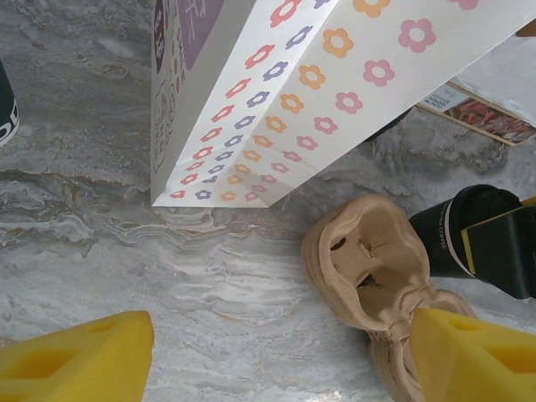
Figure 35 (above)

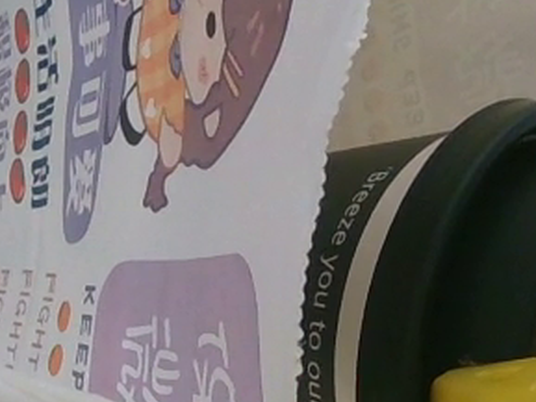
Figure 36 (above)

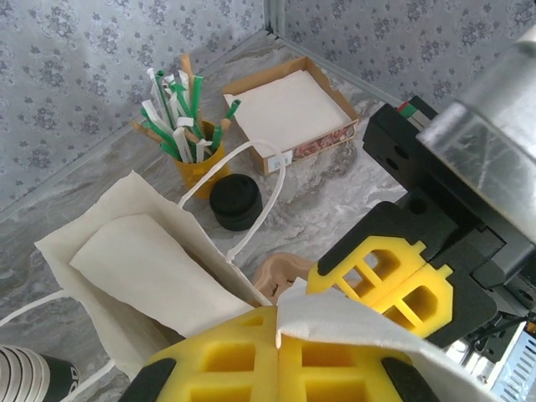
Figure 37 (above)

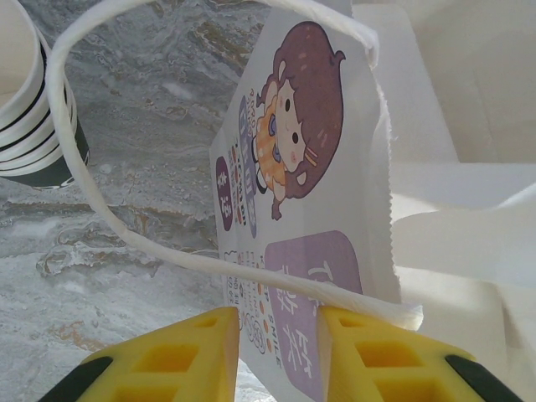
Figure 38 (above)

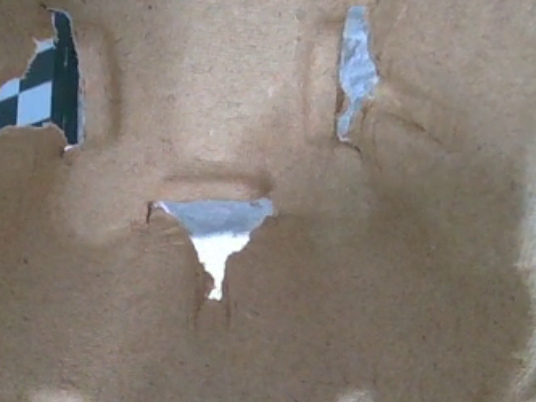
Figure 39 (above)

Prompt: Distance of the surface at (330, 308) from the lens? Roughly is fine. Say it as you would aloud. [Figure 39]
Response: ten centimetres

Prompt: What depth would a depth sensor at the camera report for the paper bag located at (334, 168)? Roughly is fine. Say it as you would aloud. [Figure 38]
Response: twelve centimetres

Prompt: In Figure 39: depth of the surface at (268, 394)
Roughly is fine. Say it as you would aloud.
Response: nine centimetres

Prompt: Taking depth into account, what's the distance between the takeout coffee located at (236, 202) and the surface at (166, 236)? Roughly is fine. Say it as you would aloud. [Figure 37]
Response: nineteen centimetres

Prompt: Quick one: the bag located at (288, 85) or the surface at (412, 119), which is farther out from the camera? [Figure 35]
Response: the surface at (412, 119)

